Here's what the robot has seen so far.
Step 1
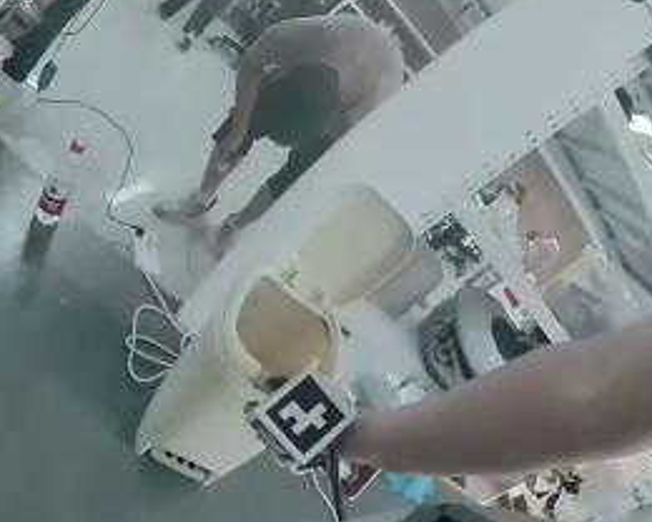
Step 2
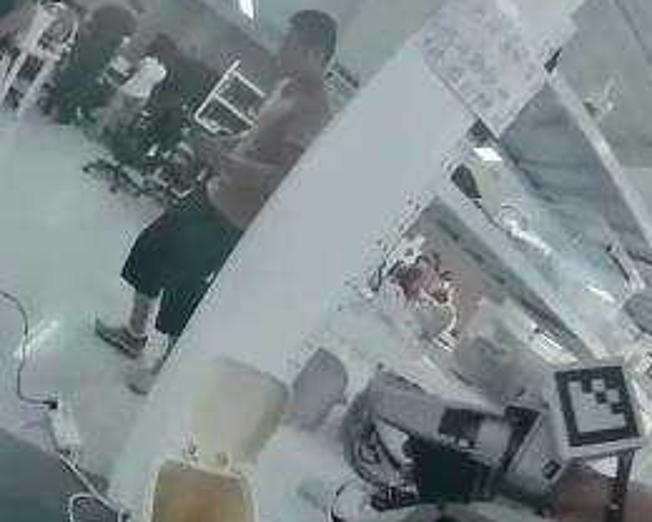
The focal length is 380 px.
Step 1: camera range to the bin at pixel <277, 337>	78 cm
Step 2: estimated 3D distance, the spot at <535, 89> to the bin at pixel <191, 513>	122 cm
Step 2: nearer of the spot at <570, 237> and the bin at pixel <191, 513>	the bin at pixel <191, 513>
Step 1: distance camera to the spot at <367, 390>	150 cm
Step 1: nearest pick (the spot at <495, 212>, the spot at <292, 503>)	the spot at <292, 503>
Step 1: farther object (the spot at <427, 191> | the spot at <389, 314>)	the spot at <389, 314>
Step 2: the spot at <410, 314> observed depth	132 cm
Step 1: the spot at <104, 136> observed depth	181 cm
